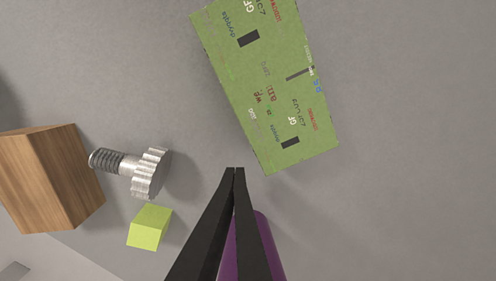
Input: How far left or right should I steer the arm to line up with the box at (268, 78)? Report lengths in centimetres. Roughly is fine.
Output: 2 right
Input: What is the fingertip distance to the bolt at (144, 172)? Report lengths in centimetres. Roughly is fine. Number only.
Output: 7
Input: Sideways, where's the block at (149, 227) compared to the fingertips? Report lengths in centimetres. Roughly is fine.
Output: 9 left
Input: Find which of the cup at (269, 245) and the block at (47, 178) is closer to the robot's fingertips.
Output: cup
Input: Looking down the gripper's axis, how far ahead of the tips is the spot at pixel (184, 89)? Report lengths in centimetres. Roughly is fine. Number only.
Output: 5
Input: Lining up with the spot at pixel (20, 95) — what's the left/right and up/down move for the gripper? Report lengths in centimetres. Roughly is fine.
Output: 19 left; 6 up
